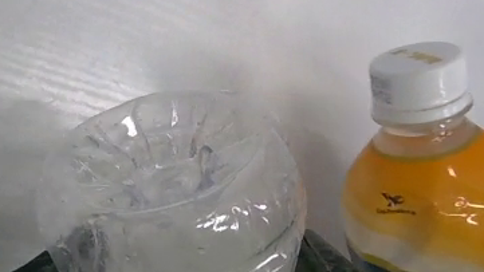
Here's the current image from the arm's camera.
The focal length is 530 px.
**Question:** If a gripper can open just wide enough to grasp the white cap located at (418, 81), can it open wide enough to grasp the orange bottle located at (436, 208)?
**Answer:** no

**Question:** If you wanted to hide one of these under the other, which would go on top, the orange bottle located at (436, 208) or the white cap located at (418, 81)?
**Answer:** the orange bottle

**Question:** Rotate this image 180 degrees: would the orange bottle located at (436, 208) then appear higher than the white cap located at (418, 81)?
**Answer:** yes

